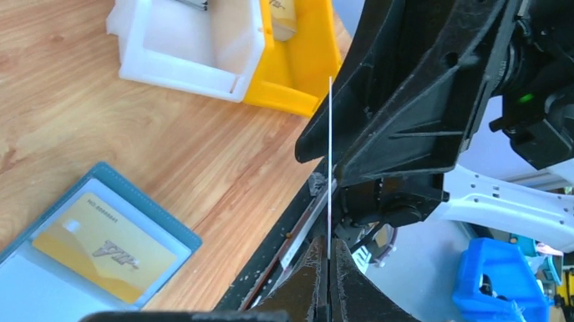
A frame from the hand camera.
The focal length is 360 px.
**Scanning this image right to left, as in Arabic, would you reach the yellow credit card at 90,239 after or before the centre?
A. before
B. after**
B.

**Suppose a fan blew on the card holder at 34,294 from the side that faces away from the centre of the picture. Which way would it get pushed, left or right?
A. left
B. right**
B.

